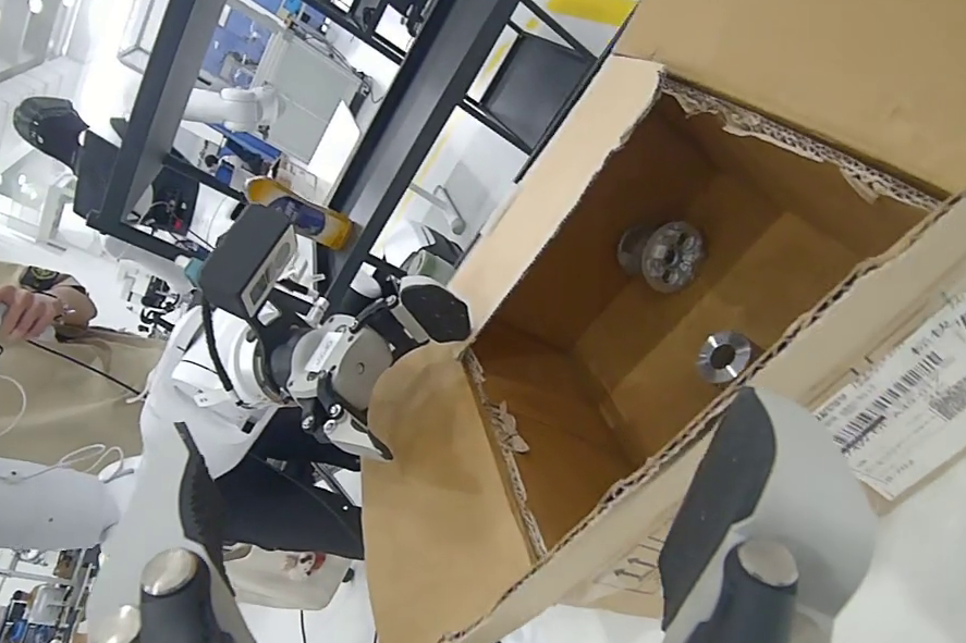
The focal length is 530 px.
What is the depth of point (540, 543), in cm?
28.5
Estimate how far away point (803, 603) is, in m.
0.076
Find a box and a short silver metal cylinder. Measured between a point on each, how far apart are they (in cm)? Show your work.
Box: at (858, 52), depth ≈ 20.8 cm
Short silver metal cylinder: at (728, 351), depth ≈ 36.6 cm
Difference across the image ≈ 12.4 cm
Depth difference = 36.6 - 20.8 = 15.8 cm
Straight-line distance = √(difference across the image² + depth difference²) = √(12.4² + 15.8²) = 20.1 cm
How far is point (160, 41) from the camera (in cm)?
60.5
